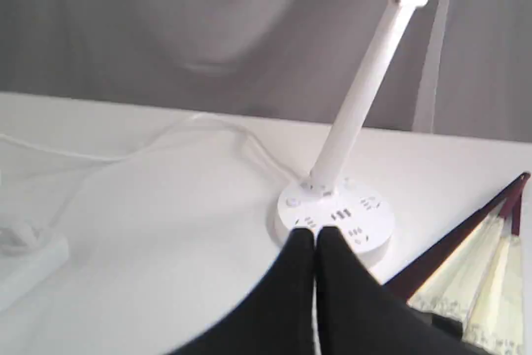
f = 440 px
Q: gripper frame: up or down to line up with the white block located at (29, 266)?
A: down
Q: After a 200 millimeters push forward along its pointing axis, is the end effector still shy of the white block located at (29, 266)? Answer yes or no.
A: yes
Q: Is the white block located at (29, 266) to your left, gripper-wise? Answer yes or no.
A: yes
